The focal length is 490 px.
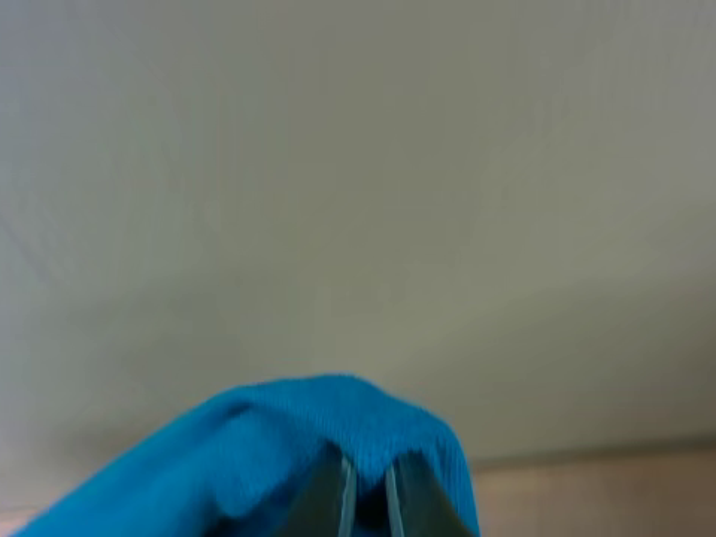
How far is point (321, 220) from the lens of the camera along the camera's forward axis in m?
0.299

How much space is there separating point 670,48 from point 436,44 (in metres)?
0.112

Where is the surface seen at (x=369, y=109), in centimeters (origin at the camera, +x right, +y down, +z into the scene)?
(0.6, -8.1, 24.7)

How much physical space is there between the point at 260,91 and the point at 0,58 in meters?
0.121

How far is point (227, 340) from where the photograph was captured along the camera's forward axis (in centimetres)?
38.9

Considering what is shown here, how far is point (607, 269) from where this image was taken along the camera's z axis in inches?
12.93

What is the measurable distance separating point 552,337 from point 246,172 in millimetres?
270

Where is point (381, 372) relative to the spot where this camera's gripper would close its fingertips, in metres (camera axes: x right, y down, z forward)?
(0.017, 0.055, 0.326)

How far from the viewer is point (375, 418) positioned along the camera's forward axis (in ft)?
0.291

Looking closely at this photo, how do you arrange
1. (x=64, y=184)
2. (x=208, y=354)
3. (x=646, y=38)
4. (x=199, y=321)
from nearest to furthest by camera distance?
(x=646, y=38)
(x=64, y=184)
(x=199, y=321)
(x=208, y=354)

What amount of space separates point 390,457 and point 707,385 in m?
0.499

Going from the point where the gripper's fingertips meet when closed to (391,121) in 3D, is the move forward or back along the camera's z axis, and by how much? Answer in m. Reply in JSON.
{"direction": "forward", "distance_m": 0.157}

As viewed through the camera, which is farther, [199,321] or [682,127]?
[199,321]

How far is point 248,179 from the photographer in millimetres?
280

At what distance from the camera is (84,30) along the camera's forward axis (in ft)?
0.732

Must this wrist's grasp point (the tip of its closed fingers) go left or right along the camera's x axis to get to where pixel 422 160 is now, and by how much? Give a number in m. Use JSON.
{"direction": "right", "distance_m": 0.033}

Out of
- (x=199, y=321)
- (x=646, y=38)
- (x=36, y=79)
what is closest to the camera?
(x=646, y=38)

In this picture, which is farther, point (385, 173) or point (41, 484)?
point (41, 484)

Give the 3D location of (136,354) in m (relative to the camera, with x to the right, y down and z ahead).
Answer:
(-0.181, 0.070, 0.403)

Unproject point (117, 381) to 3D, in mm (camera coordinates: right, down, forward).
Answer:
(-212, 99, 433)

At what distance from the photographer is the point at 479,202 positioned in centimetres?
28.8

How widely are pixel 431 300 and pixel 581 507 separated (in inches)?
13.60

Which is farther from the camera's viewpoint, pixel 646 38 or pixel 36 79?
pixel 36 79

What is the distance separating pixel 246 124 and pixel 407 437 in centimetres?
21.2

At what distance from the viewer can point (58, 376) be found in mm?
428

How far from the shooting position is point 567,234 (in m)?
0.307

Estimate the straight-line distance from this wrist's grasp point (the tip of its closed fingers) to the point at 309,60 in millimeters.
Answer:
192
